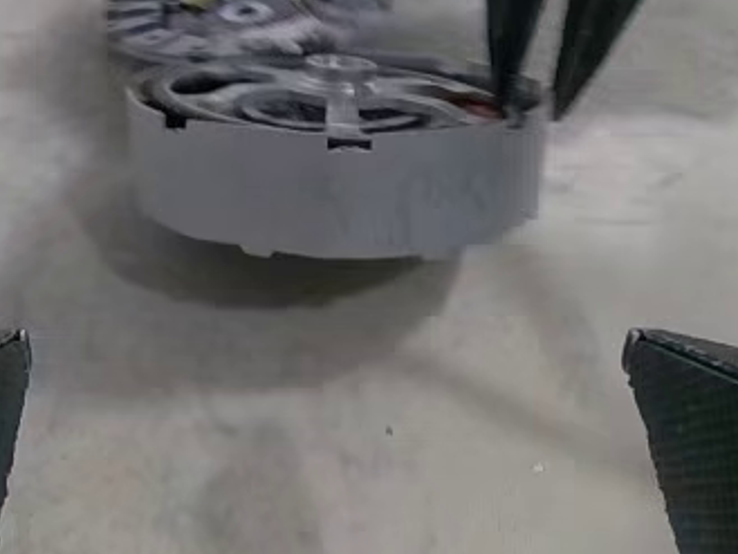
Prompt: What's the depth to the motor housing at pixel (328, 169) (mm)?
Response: 181mm

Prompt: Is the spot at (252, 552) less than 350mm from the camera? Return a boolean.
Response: True

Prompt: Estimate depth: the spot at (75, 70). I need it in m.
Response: 0.268m

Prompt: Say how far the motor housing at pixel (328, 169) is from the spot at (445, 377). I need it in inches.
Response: 2.2in

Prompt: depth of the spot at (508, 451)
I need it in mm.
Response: 191mm

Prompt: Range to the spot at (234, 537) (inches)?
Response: 6.6in

